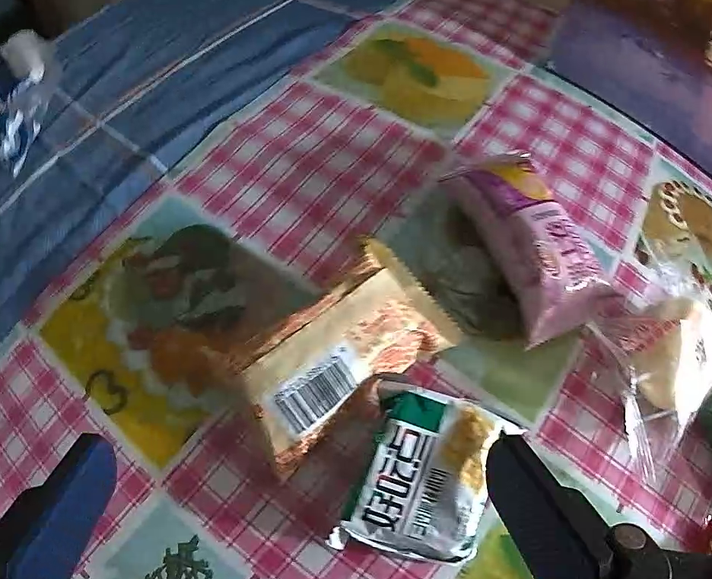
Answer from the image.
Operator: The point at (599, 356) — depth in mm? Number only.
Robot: 223
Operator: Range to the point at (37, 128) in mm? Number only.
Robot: 293
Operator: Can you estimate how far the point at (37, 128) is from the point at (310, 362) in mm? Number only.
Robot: 304
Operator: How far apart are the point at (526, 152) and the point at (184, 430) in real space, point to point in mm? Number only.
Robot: 263
